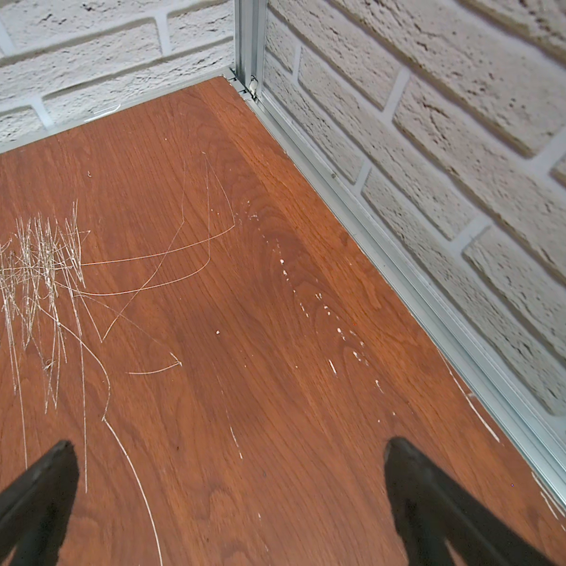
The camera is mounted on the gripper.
Query: The aluminium rail seen at (409, 289) is how far from the camera? I need it in cm. Answer in a sentence.
Result: Its depth is about 29.7 centimetres.
Query: From the wrist camera view, is the aluminium rail seen at (409, 289) on the gripper's left side?
Result: No
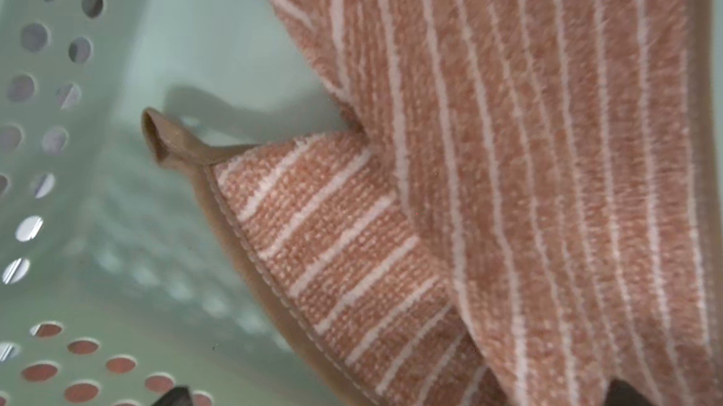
Query: The square dishcloth seen at (491, 67) is how far from the camera? I need it in cm. Answer in a sentence.
Result: Its depth is about 14.0 centimetres.
Query: From the wrist camera view, is the square dishcloth seen at (491, 67) on the gripper's left side?
Result: No
